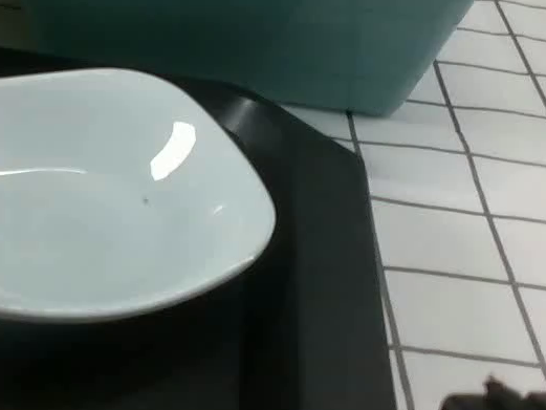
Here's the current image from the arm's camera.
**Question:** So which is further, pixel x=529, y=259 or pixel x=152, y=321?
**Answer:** pixel x=529, y=259

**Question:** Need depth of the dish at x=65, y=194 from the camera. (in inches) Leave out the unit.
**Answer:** 13.1

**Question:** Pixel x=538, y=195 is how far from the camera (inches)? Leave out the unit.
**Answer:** 15.5

